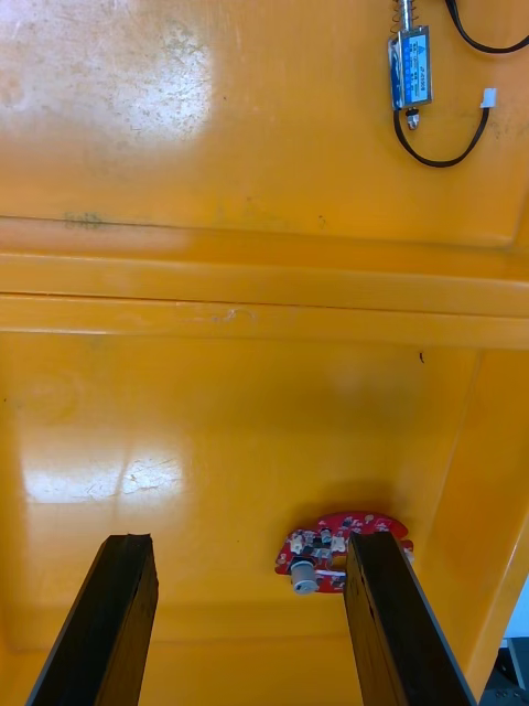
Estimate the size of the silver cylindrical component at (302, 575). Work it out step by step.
Physical size ≈ 2.0 cm
Endpoints: (301, 562), (305, 593)
Size in the image = √((305 - 301)² + (593 - 562)²) = 31 px
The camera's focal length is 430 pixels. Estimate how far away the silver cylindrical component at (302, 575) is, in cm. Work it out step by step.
Distance from the camera = focal length × physical size / size in the image = 430 × 2.0 / 31 = 27.7 cm
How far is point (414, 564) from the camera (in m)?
0.319
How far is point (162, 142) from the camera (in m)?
0.203
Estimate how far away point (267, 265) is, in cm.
16.4
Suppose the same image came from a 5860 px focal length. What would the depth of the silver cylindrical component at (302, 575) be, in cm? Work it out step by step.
Distance from the camera = focal length × physical size / size in the image = 5860 × 2.0 / 31 = 378.1 cm
